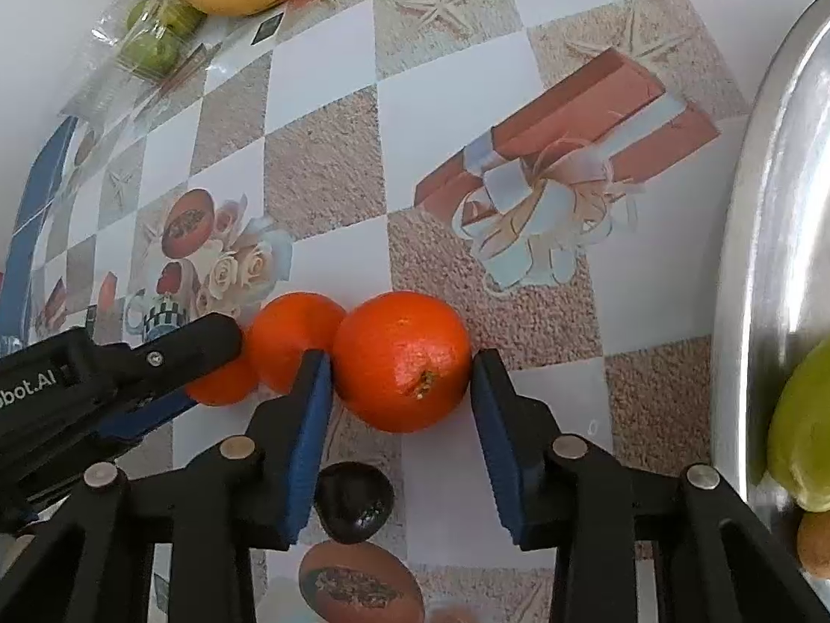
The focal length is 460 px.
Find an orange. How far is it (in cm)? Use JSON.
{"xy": [400, 352], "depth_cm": 11.1}
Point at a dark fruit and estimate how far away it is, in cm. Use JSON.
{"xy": [355, 497], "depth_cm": 12.1}
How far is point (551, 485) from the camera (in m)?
0.070
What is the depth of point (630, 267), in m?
0.119
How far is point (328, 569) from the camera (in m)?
0.135
